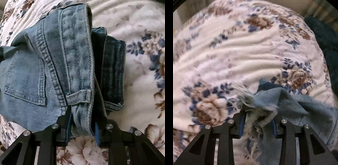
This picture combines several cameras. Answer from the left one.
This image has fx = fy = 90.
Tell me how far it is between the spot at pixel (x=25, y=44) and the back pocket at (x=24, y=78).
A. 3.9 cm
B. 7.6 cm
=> B
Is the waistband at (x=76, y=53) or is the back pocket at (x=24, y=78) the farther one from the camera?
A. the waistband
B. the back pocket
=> B
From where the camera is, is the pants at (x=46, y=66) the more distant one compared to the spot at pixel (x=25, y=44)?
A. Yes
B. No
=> B
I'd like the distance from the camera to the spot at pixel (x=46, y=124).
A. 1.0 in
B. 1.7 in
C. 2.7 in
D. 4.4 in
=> D
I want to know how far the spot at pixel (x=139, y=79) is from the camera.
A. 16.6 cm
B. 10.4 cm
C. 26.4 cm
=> A
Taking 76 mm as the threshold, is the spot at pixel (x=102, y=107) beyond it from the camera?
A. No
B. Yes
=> B
